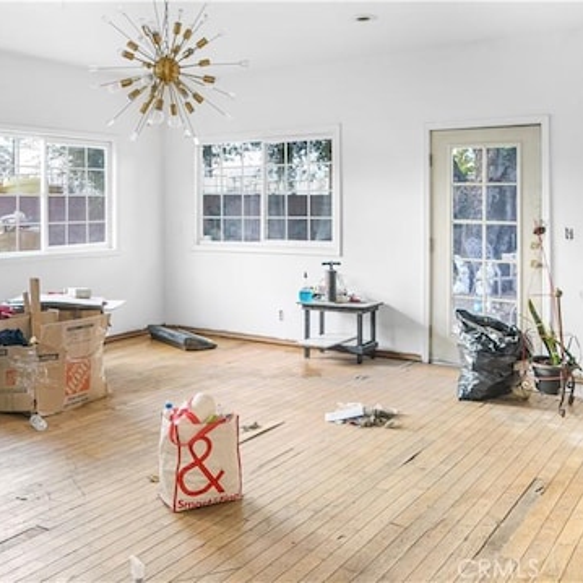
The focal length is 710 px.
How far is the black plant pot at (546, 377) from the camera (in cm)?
514.1
